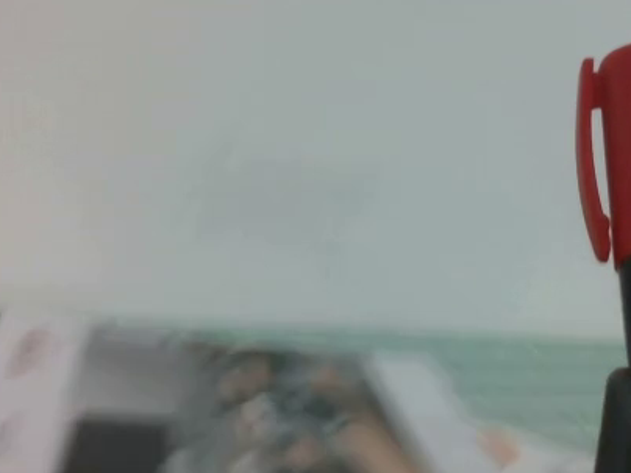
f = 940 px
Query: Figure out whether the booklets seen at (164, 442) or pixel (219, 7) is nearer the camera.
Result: the booklets seen at (164, 442)
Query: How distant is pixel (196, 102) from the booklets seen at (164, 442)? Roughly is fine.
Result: 26cm
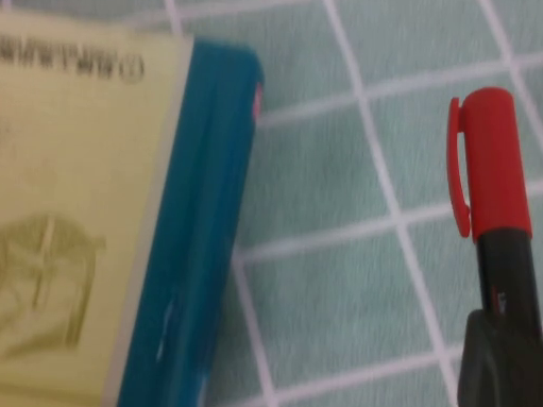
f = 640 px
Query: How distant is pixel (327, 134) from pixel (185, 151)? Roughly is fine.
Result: 4cm
